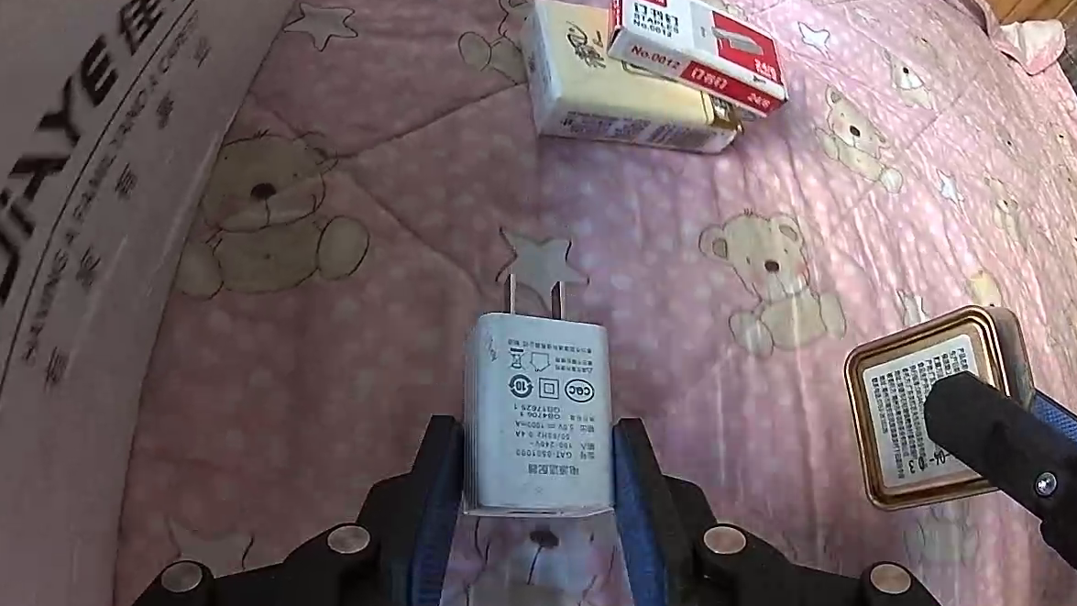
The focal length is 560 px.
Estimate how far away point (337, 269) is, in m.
0.151
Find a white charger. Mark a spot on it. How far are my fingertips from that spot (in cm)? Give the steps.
Where the fingertips would meet: pixel (534, 434), depth ≈ 13.1 cm
White charger: pixel (538, 413), depth ≈ 11.5 cm
Ahead = object depth - fingertip depth = 11.5 - 13.1 = -1.6 cm
Right of the fingertips ≈ 0.1 cm
Down from the fingertips ≈ -0.9 cm
Straight-line distance = √(ahead² + right² + down²) = √((-1.6)² + 0.1² + (-0.9)²) = 1.8 cm
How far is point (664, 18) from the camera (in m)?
0.183
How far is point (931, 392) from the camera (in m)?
0.111
